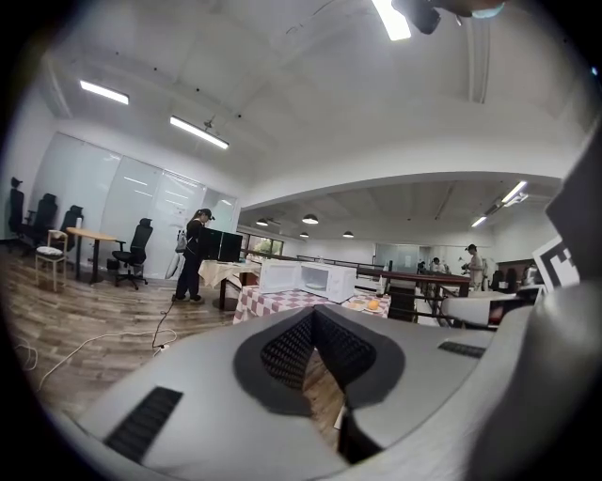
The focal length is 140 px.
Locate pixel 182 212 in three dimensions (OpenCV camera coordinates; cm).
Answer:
(-282.2, -59.0, 259.4)

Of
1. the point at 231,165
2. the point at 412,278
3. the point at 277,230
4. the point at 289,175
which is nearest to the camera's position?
the point at 412,278

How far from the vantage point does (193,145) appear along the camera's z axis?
95.07 inches

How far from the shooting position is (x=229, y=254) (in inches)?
83.77

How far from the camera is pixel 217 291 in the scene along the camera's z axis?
2.694 m

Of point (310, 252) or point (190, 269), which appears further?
point (310, 252)

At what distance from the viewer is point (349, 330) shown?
7.0cm

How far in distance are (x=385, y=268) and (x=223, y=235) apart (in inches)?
224.89

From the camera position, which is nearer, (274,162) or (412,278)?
(412,278)

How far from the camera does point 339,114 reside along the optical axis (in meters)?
2.040

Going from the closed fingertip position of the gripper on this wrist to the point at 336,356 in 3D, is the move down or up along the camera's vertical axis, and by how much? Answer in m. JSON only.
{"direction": "down", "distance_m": 0.025}

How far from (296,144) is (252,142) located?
1100mm

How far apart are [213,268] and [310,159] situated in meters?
2.387

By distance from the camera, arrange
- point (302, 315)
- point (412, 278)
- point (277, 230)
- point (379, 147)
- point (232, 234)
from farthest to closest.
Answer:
point (277, 230) > point (232, 234) > point (379, 147) > point (412, 278) > point (302, 315)

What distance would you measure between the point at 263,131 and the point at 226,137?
95.0cm

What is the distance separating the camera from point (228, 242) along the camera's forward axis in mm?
2118

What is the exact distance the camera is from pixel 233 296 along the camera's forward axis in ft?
8.751

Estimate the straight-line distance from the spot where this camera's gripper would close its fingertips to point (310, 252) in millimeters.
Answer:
5732

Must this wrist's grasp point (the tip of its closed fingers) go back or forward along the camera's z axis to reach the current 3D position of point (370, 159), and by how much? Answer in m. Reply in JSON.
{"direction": "forward", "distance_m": 1.556}

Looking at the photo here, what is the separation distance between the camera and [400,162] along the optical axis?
140.8 centimetres

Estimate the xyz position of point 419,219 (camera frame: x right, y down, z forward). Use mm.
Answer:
(4130, -716, 4438)

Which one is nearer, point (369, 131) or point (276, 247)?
point (369, 131)

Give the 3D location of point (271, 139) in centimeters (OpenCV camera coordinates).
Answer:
(-82.5, -228.8, 282.4)

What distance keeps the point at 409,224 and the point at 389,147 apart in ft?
13.800

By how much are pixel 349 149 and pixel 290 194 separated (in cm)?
126.5

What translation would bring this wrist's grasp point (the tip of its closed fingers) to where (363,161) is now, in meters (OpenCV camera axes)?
(0.759, -1.115, 1.614)

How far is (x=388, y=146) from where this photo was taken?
1530 mm
